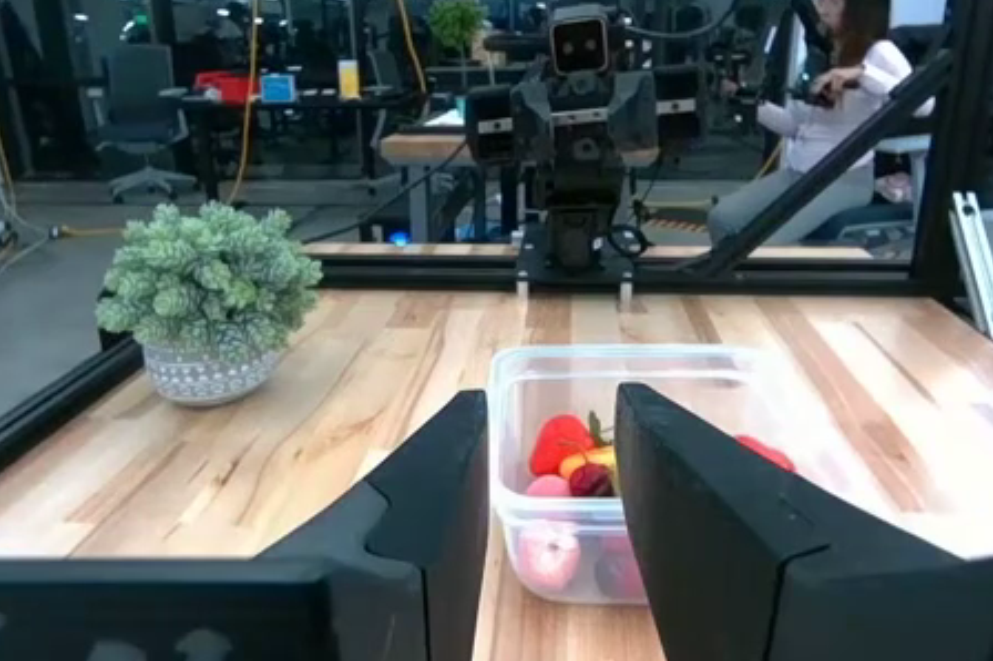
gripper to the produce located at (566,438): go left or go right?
Pretty sure it's right.
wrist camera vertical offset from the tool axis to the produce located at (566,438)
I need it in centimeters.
Go 16.2cm down.
